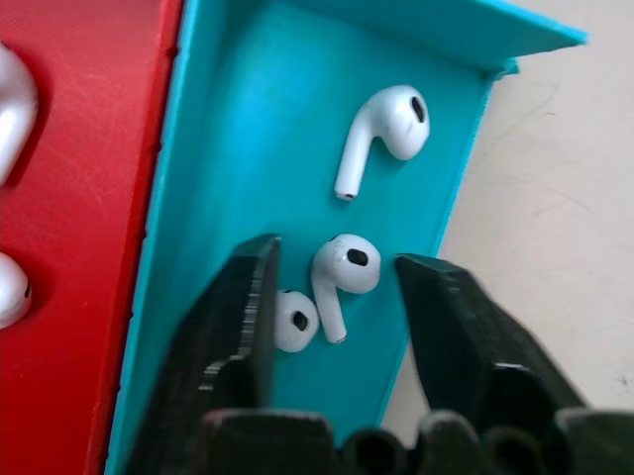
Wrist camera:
Would you say the spot at x=619, y=398 sits under 300 millimetres away from the camera? True or false?
True
Does the camera see the spot at x=291, y=290 from a shorter distance than the spot at x=607, y=267? True or false?
True
What's nearer the camera in this picture, the earbuds seen at x=343, y=274 or the spot at x=179, y=57?
The spot at x=179, y=57
